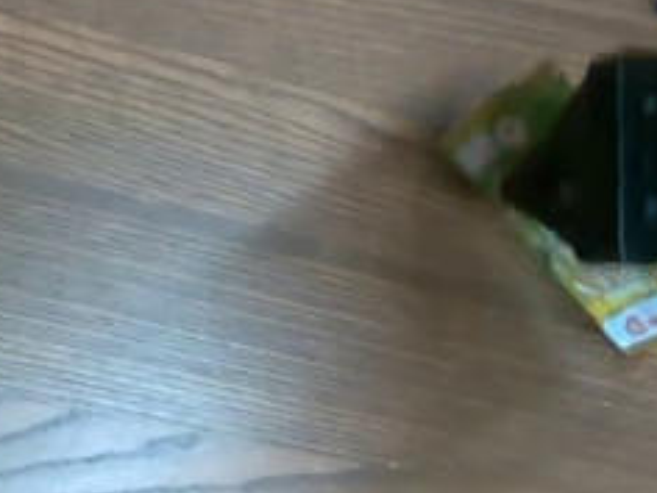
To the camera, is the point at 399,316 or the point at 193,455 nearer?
the point at 193,455

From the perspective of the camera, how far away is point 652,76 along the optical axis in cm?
29.2

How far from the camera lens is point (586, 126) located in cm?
31.5

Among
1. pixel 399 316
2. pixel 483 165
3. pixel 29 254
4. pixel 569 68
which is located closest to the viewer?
pixel 29 254

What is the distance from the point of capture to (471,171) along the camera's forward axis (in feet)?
1.416

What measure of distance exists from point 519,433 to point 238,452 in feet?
0.420

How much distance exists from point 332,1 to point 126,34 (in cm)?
10.5

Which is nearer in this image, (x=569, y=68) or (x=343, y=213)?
(x=343, y=213)

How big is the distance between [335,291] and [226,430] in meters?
0.078

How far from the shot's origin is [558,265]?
428 millimetres

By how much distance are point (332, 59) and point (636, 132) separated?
0.174 m

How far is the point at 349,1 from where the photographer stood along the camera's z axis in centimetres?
44.3

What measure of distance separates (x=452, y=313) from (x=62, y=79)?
0.195 metres

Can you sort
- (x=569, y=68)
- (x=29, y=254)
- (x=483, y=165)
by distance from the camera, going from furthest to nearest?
1. (x=569, y=68)
2. (x=483, y=165)
3. (x=29, y=254)

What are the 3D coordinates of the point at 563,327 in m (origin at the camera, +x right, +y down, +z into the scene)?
(0.105, 0.037, 0.428)

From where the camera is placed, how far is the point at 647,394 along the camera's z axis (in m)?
0.434

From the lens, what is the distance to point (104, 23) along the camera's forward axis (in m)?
0.386

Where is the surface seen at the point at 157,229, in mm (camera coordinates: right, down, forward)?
(-70, -7, 364)

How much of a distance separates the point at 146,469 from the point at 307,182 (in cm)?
14.3

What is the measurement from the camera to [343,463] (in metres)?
0.363

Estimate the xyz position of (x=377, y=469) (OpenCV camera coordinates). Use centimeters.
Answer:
(1.9, 9.0, 36.8)

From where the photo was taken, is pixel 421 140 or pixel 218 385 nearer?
pixel 218 385

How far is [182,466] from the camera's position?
337 millimetres
